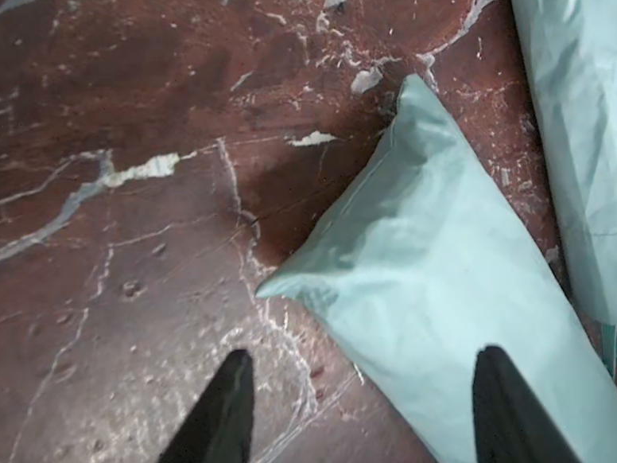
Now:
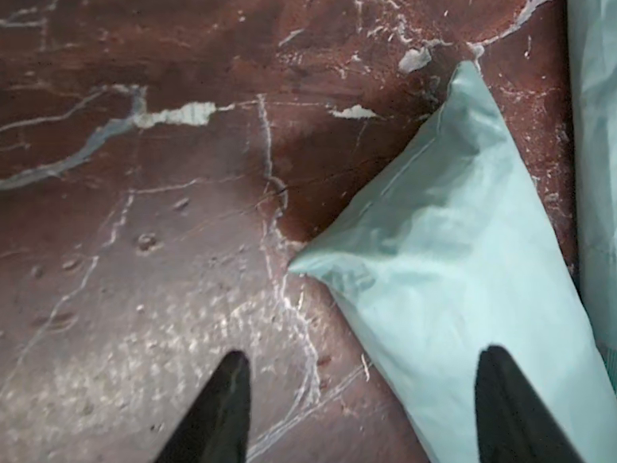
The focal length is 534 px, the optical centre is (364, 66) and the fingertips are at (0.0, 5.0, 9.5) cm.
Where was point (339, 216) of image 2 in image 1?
[308, 237]
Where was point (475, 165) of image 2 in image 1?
[423, 172]
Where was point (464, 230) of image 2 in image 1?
[418, 235]
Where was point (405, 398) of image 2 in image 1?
[392, 397]
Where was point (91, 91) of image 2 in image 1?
[60, 162]
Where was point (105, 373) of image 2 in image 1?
[109, 411]
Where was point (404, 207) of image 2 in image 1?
[359, 222]
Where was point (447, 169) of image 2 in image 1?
[398, 181]
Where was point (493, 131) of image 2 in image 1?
[441, 137]
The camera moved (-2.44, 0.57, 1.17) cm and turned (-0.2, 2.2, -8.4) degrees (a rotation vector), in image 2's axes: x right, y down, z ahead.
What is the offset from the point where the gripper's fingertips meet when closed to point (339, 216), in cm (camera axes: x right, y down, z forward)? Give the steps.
Match in image 1: (308, 237)
Lens distortion: small
With the camera's turn undone = (308, 237) rotated by (0.2, -2.2, 8.4) degrees = (263, 224)
Shift in x = 263 − 339 = -76 px
Pixels from centre = 263 − 364 = -101 px
Depth = (focal length × move right − pixels from centre × move ahead) ÷ shift = (534 × (-2.44) − (-101) × 1.17) ÷ (-76) = (-1302.96 − (-118.17)) ÷ (-76) = -1184.79 ÷ (-76) = 15.6 cm
Right of the camera ≈ -0.7 cm
Down from the camera ≈ 4.1 cm
Offset = (right, down, depth) − fingertips = (-0.7, 4.1, 15.6) − (0.0, 5.0, 9.5) = (-0.7, -0.9, 6.1) cm
Would closing now pinch that exact spot? no
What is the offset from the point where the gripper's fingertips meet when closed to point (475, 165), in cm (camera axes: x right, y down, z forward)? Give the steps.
Match in image 1: (423, 172)
Lens distortion: small
With the camera's turn undone = (423, 172) rotated by (0.2, -2.2, 8.4) degrees = (386, 176)
Shift in x = 386 − 475 = -89 px
Pixels from centre = 386 − 364 = 22 px
Depth = (focal length × move right − pixels from centre × move ahead) ÷ shift = (534 × (-2.44) − 22 × 1.17) ÷ (-89) = (-1302.96 − 25.74) ÷ (-89) = -1328.7 ÷ (-89) = 14.9 cm
Right of the camera ≈ 3.1 cm
Down from the camera ≈ 2.6 cm
Offset = (right, down, depth) − fingertips = (3.1, 2.6, 14.9) − (0.0, 5.0, 9.5) = (3.1, -2.4, 5.4) cm
Would closing now pinch that exact spot? no
